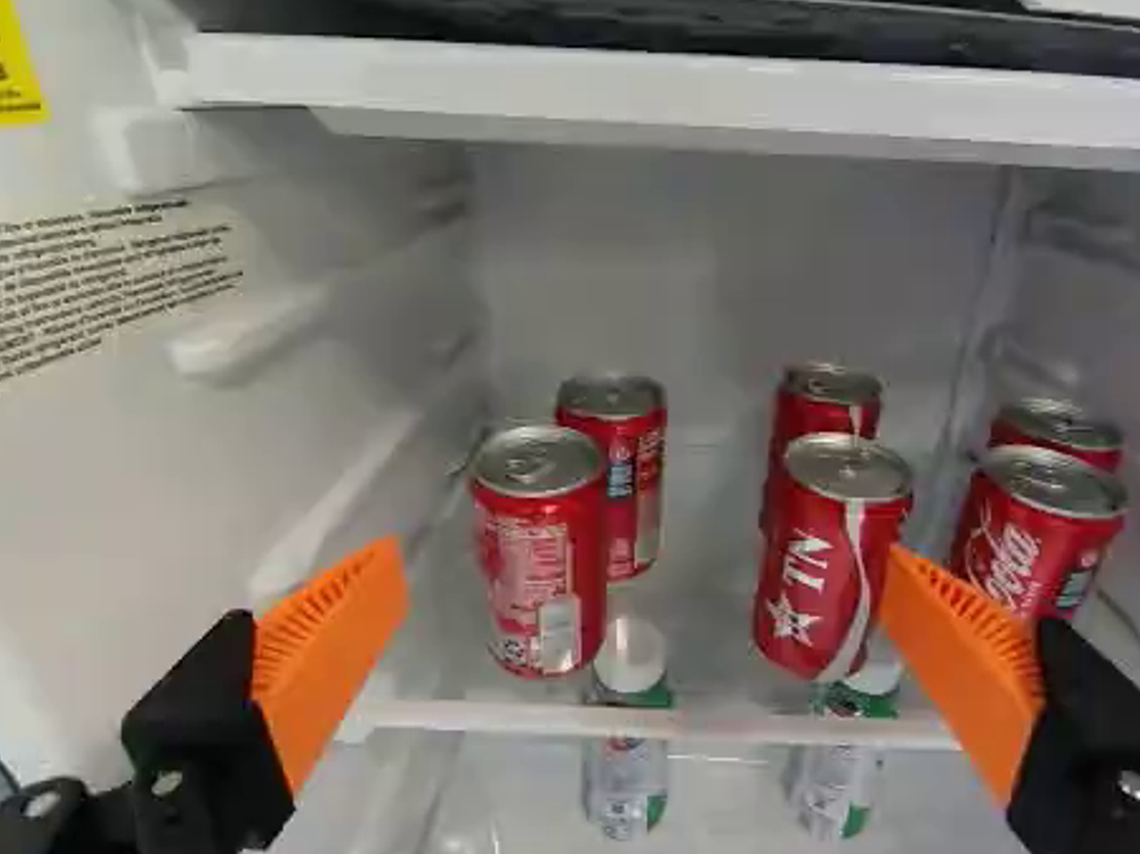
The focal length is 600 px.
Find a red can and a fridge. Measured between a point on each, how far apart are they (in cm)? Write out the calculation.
Red can: at (842, 504), depth ≈ 23.6 cm
Fridge: at (400, 112), depth ≈ 17.2 cm
Offset in the image plane ≈ 19.0 cm
Depth offset = 23.6 - 17.2 = 6.4 cm
Total distance = √(offset in the image plane² + depth offset²) = √(19.0² + 6.4²) = 20.0 cm
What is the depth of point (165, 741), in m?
0.100
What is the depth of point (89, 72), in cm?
13.6
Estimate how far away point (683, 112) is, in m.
0.157
